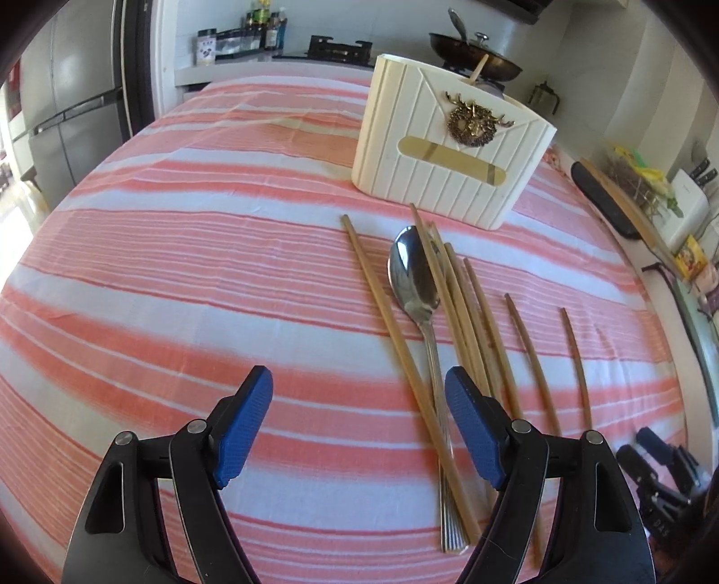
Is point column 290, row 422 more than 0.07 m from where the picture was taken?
Yes
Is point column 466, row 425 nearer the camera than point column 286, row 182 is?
Yes
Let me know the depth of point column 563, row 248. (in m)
About 0.266 m
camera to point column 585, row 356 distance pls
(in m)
About 0.177 m
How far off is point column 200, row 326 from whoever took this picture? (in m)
About 0.137 m
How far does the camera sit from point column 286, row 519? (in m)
About 0.090 m
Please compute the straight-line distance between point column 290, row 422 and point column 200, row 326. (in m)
About 0.073 m
